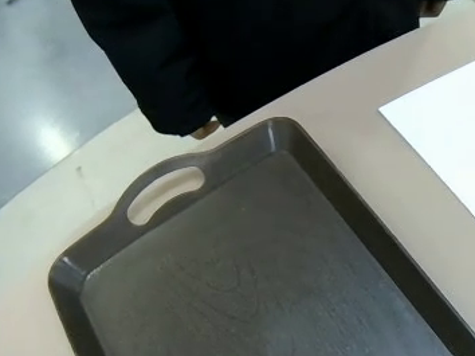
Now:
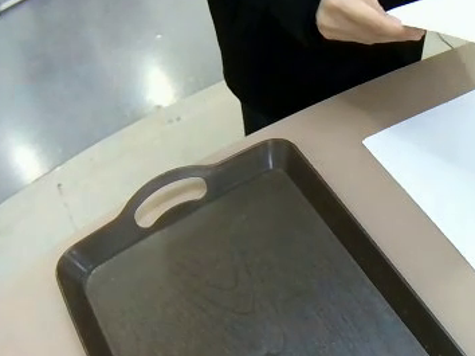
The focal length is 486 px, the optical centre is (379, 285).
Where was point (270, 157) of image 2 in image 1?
[272, 139]
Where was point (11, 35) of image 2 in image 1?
[22, 21]
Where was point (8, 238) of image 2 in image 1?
[31, 225]
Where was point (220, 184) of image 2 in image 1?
[218, 173]
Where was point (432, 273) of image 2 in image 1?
[458, 262]
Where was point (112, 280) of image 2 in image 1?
[107, 285]
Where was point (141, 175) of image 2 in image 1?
[162, 152]
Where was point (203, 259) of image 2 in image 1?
[202, 258]
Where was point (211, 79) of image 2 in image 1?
hidden
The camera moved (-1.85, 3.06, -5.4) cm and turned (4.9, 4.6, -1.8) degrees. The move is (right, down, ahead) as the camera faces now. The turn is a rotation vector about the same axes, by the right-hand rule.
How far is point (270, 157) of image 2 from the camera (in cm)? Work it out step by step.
Match in image 1: (272, 139)
Lens distortion: too large to triangulate
Depth by eye ≈ 50.8 cm
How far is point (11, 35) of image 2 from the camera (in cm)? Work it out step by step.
Match in image 1: (22, 21)
Lens distortion: too large to triangulate
Depth by eye ≈ 176.0 cm
